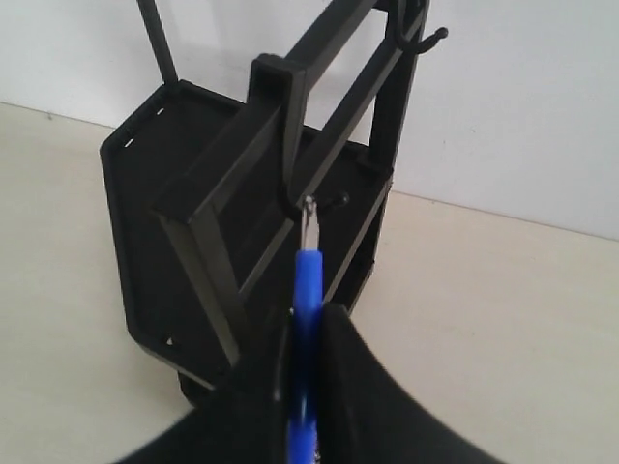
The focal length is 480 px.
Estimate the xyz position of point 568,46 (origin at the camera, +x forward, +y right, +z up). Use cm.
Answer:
(38.6, 20.9, 13.2)

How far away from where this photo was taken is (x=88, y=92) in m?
0.63

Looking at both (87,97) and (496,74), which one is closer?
(496,74)

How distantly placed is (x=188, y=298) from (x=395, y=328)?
0.25m

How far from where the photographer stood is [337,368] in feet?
0.28

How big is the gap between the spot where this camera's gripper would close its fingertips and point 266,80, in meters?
0.08

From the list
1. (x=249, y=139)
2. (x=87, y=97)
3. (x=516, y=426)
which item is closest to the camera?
(x=249, y=139)

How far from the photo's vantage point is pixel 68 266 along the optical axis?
551mm

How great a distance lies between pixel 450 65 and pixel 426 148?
11.1 centimetres

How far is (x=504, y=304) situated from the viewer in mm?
509

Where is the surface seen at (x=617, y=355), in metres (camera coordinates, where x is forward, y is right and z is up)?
(0.475, 0.306, -0.142)

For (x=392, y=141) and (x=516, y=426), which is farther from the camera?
(x=516, y=426)

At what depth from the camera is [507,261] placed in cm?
53.8

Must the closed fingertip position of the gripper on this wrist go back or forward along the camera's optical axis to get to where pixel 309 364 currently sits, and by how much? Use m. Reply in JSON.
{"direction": "back", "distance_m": 0.018}

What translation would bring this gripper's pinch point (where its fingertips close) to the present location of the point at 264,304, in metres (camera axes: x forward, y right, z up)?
(0.211, -0.030, -0.033)

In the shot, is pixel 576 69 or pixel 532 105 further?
pixel 532 105

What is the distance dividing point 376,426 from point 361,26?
416 mm

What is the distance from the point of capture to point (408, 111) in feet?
1.61

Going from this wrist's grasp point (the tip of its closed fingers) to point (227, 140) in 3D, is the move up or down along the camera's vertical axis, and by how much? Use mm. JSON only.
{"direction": "up", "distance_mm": 52}

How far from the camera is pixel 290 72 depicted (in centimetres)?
14.2

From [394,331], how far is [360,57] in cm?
27.7

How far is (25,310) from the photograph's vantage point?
0.52 metres

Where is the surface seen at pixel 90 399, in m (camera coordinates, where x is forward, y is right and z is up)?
(0.465, -0.210, -0.182)

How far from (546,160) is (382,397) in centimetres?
47.7

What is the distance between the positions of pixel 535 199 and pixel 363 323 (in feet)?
0.78

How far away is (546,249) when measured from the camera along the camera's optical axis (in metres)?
0.55

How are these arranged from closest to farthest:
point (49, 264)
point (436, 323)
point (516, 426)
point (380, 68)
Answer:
1. point (380, 68)
2. point (516, 426)
3. point (436, 323)
4. point (49, 264)
